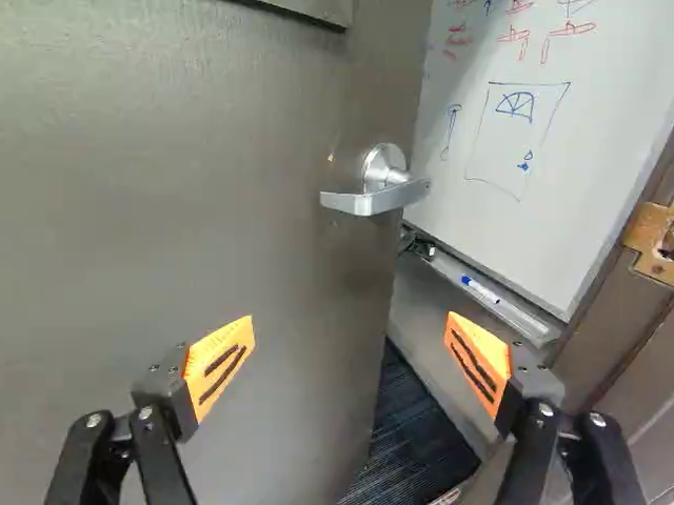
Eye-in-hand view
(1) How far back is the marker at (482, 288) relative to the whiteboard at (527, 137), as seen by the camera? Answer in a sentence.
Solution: The distance from the camera to the marker at (482, 288) exceeds that to the whiteboard at (527, 137) by 144 mm.
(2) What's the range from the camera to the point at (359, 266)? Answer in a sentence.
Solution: The point at (359, 266) sits 396 mm from the camera.
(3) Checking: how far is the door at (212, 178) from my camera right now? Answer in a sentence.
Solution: The door at (212, 178) has a depth from the camera of 207 mm.
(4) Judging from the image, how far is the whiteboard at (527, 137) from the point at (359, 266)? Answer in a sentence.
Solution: The estimated distance from the point at (359, 266) to the whiteboard at (527, 137) is 480 mm.
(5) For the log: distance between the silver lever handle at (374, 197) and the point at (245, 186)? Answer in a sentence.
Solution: In the real scene, the silver lever handle at (374, 197) and the point at (245, 186) are separated by 125 mm, point to point.
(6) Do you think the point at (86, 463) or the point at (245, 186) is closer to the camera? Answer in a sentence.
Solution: The point at (86, 463) and the point at (245, 186) differ in depth, and the closer of them is the point at (86, 463).
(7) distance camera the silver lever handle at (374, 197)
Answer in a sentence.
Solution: Looking through the camera, the silver lever handle at (374, 197) is about 260 mm away.
